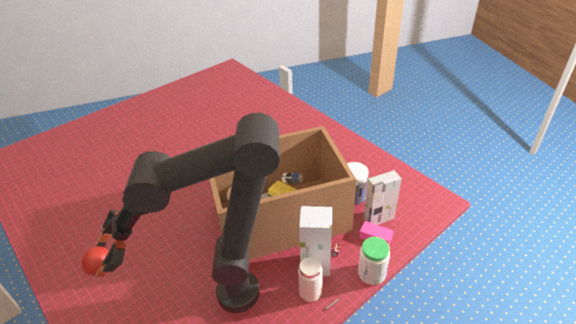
What's the spatial distance between the block at (375,231) and the jar at (374,261) in m?
0.18 m

Tell me the distance between point (250,294) and the box at (316,235). (in m)
0.23 m

Of the two, the block at (375,231) and the jar at (374,261), which one is farther back?
the block

Quick one: depth of point (311,182) in m?
1.47 m

Find the distance between the box at (316,235) and the camera. (in m)
1.08 m

distance camera point (250,294)
(in m)
1.12 m

What's the camera's distance to point (94,287) in m?
1.20 m

